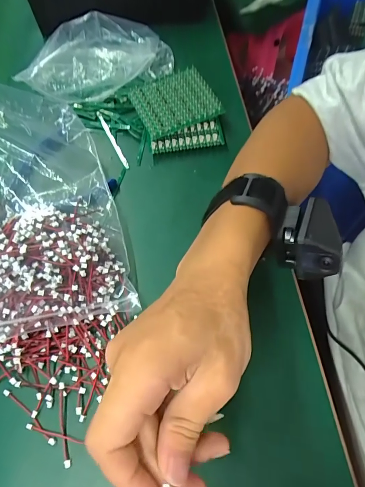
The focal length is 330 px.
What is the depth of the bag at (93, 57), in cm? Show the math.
Opposite edges: (15, 80), (149, 27)
Physical size: about 17.4 cm
Size in pixels = sqrt((149 - 15)^2 + (80 - 27)^2) = 144 px
Depth = focal length * physical size / size in pixels = 330 * 17.4 / 144 = 39.9 cm
